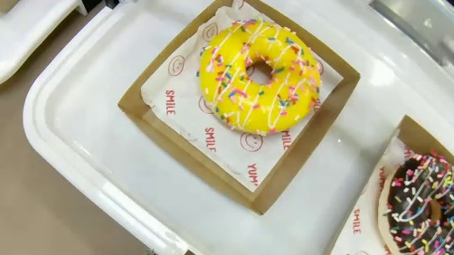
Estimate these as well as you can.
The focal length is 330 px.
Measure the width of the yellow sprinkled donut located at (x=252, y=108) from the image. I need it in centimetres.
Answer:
roughly 9.0 cm
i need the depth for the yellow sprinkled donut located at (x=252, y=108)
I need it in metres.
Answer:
roughly 0.227 m
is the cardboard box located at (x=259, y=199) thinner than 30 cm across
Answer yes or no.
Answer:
yes
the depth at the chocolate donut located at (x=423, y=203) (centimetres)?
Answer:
roughly 22.1 cm
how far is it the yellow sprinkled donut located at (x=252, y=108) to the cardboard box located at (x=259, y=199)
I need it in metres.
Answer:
roughly 0.067 m
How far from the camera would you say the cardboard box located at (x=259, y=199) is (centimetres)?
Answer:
roughly 24.0 cm
